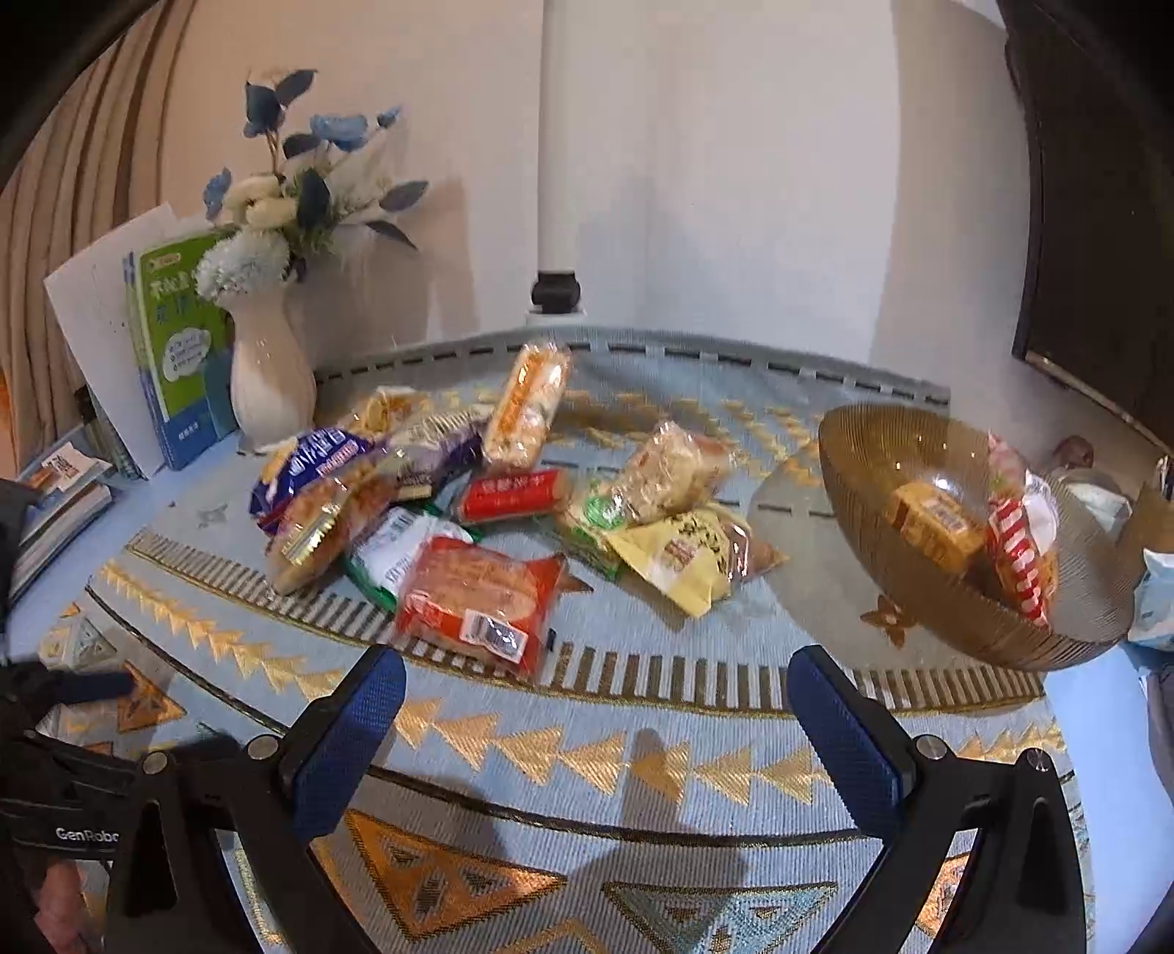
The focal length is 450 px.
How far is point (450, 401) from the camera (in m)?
0.355
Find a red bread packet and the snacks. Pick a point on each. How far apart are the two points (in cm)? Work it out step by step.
Red bread packet: at (478, 599), depth ~ 19.3 cm
Snacks: at (504, 508), depth ~ 24.5 cm
Difference in the image plane ~ 4.1 cm
Depth difference = 24.5 - 19.3 = 5.2 cm
Distance = sqrt(difference in the image plane**2 + depth difference**2) = sqrt(4.1**2 + 5.2**2) = 6.6 cm
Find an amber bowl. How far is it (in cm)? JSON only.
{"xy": [866, 507], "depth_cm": 18.2}
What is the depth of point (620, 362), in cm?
30.0
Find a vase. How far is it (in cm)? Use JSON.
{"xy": [268, 382], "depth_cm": 32.7}
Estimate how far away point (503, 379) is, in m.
0.329
